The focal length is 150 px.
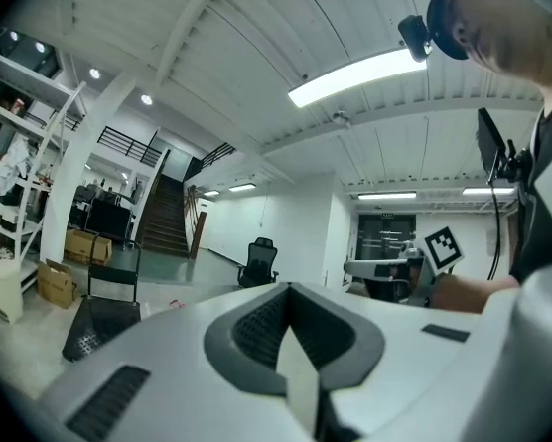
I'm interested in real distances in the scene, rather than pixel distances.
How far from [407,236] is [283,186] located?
4.120m

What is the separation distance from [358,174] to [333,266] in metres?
2.081

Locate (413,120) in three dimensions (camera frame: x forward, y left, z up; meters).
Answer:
(1.210, -1.720, 1.260)

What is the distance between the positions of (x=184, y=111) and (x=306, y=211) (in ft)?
9.344

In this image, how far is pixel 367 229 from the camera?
4547mm

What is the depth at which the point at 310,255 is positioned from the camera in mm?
2876

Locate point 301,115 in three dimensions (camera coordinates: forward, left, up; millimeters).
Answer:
(1765, -326, 1447)

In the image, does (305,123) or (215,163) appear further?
(215,163)

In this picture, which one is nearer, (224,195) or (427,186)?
(427,186)

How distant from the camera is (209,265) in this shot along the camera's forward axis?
11.562 feet

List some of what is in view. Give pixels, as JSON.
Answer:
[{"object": "cart", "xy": [97, 321]}]

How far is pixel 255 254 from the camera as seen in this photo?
2.615 m

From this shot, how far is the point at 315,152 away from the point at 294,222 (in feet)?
5.145

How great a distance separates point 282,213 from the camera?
11.928ft

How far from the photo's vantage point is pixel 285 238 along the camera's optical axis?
11.126 feet

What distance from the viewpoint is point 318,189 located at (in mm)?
3126

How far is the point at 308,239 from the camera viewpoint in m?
3.001

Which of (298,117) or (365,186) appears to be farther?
(365,186)
